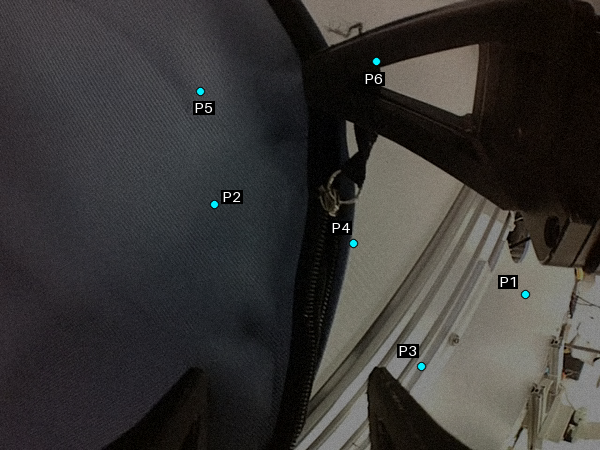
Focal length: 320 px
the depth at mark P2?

The depth is 0.149 metres.

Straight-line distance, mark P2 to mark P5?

0.056 metres or so.

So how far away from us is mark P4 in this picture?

0.198 metres from the camera.

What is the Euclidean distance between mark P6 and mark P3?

Estimated: 0.232 metres.

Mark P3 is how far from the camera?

0.225 metres.

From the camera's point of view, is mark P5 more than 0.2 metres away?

no

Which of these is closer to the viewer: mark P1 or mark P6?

That's mark P6.

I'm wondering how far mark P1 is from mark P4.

About 0.338 metres.

